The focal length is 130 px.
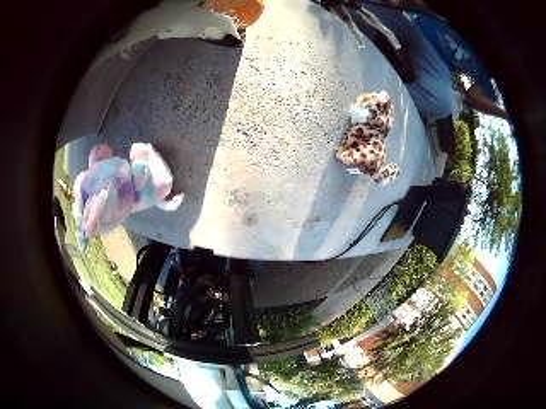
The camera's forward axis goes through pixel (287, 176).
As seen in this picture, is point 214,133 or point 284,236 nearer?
point 214,133

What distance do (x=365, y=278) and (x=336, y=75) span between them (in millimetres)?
3239

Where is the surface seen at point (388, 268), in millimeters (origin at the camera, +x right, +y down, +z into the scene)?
(2886, 2229, 2574)

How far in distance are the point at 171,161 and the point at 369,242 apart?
0.57 m

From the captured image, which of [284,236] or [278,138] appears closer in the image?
[278,138]

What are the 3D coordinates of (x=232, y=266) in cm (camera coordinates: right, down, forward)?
(-14.4, 21.4, 30.6)

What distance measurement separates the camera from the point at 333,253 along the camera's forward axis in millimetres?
328

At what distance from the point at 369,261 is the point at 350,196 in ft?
7.32

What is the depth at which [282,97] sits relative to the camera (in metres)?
0.15

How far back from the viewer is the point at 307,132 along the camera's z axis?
0.589 ft

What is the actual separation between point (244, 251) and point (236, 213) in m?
0.09

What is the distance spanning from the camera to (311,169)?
20.4 cm

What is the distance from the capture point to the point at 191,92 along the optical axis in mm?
112

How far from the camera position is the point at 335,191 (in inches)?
9.40

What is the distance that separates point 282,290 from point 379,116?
5.283ft

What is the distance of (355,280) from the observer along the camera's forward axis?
1834 millimetres

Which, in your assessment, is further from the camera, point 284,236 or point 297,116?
point 284,236

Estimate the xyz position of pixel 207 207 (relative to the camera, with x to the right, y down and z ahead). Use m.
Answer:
(-0.117, 0.027, 0.175)

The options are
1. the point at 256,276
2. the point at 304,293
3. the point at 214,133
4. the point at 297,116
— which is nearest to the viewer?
the point at 214,133

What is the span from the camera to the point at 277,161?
0.18 meters

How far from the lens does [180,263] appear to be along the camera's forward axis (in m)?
0.13

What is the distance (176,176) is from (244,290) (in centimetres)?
28.1

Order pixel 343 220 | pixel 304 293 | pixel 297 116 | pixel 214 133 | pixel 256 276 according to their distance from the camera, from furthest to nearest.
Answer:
pixel 304 293
pixel 256 276
pixel 343 220
pixel 297 116
pixel 214 133
